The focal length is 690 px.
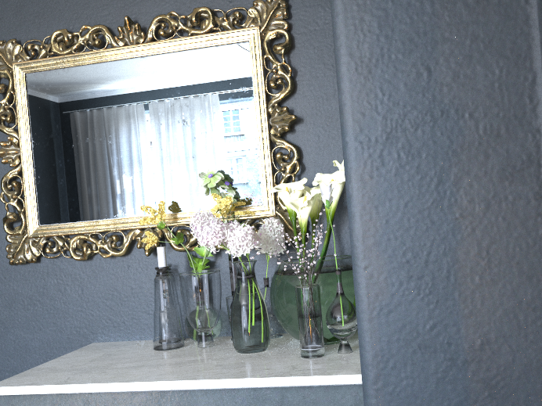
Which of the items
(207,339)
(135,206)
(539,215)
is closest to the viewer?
(539,215)

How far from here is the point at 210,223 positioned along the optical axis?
1841mm

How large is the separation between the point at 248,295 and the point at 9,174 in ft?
3.32

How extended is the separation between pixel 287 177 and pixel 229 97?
0.32m

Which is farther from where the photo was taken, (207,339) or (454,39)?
(207,339)

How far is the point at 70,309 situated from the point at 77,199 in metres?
0.38

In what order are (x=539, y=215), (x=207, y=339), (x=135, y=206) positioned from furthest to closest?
(x=135, y=206)
(x=207, y=339)
(x=539, y=215)

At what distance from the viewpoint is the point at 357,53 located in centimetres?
107

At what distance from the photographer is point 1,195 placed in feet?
7.75

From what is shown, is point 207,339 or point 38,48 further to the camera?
point 38,48

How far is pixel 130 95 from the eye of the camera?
2292 mm

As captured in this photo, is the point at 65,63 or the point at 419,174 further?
the point at 65,63

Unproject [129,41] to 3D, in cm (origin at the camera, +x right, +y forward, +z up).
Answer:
(-46, 229, 53)

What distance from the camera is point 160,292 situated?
208 centimetres

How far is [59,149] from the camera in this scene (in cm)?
234

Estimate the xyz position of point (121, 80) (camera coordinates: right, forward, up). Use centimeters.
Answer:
(-49, 230, 40)

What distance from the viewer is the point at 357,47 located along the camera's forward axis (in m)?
1.07

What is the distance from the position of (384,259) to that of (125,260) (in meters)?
1.42

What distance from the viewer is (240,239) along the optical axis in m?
1.82

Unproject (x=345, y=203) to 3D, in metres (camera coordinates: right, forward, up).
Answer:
(0.23, 2.17, 0.00)

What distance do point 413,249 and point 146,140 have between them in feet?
4.61

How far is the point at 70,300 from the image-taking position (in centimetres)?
235

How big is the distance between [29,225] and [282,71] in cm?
100
